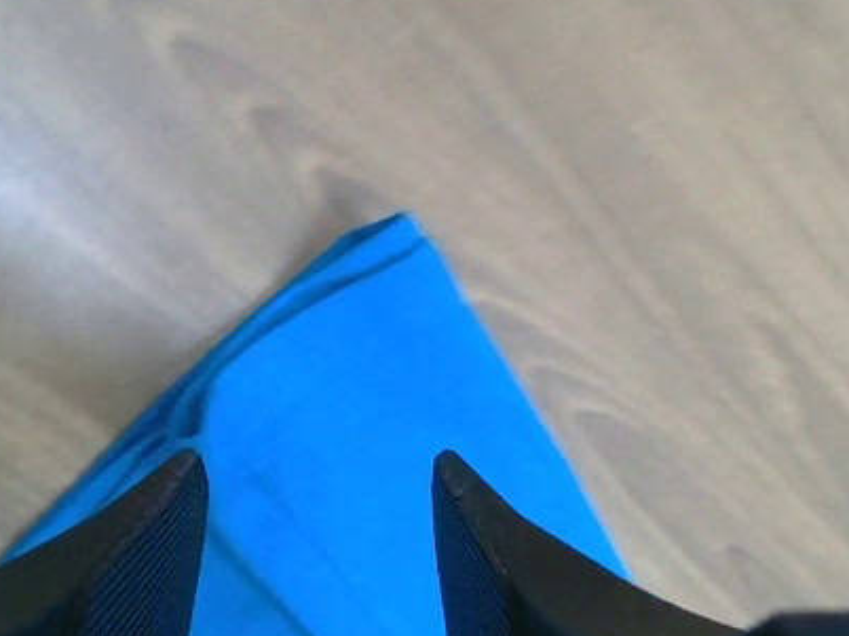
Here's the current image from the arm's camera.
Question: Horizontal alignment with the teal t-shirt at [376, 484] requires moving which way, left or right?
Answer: right

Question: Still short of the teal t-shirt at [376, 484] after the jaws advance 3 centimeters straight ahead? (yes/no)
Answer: yes

